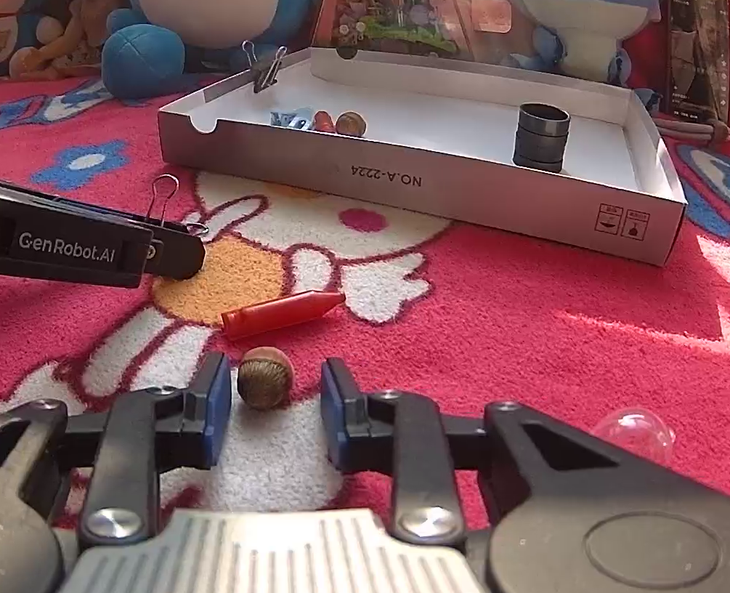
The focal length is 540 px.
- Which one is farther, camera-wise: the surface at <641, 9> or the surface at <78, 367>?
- The surface at <641, 9>.
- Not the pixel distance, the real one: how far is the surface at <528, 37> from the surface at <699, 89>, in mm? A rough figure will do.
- 193 millimeters.
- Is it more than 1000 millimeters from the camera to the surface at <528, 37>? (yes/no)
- No.
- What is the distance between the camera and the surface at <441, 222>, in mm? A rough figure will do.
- 270 millimeters.
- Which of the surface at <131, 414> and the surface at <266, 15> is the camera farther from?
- The surface at <266, 15>.
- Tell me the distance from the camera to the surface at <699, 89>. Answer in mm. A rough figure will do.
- 446 millimeters.
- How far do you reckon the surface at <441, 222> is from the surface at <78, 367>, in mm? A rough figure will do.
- 181 millimeters.
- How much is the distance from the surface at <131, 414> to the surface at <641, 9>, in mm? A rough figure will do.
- 503 millimeters.
